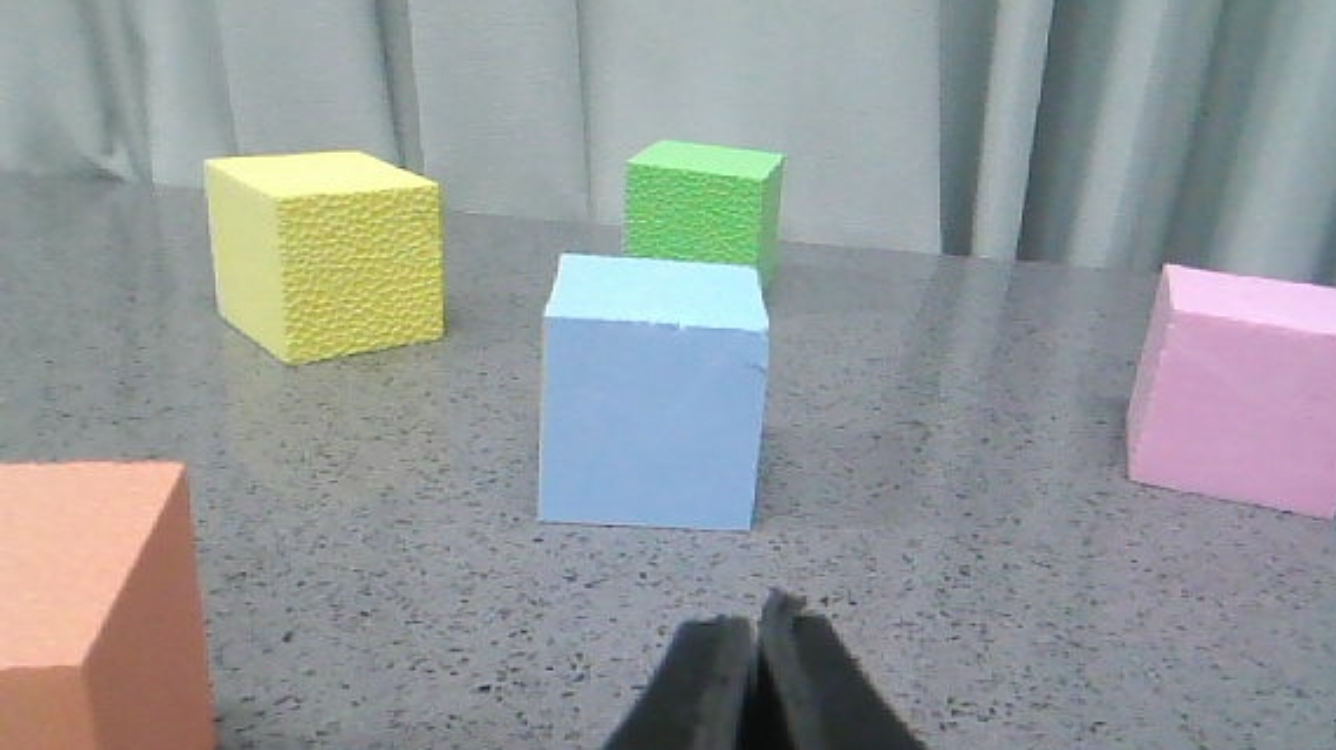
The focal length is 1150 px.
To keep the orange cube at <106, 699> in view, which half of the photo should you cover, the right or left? right
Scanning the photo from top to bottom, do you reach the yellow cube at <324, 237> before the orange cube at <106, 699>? yes
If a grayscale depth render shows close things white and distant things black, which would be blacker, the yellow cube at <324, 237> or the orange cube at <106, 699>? the yellow cube
